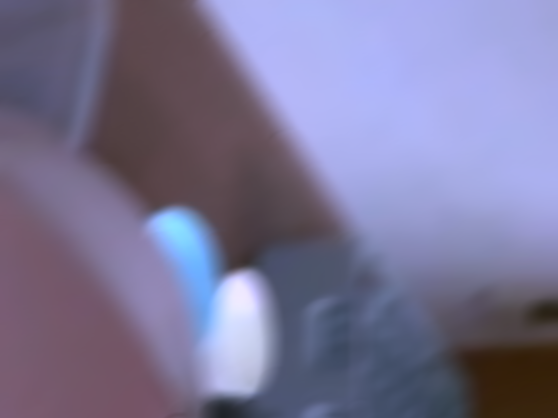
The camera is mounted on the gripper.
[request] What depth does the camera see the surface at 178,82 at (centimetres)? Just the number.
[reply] 58.1
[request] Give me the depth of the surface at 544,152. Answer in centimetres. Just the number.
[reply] 81.1
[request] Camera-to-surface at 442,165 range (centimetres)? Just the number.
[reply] 84.0
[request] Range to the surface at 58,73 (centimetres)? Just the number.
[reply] 31.0
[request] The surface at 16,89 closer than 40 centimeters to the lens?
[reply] Yes
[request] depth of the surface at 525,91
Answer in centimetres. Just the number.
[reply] 73.1
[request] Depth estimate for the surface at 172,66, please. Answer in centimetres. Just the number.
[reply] 57.4
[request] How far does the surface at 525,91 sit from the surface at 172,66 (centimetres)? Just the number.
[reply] 37.6
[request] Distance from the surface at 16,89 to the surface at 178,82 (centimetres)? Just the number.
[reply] 27.1
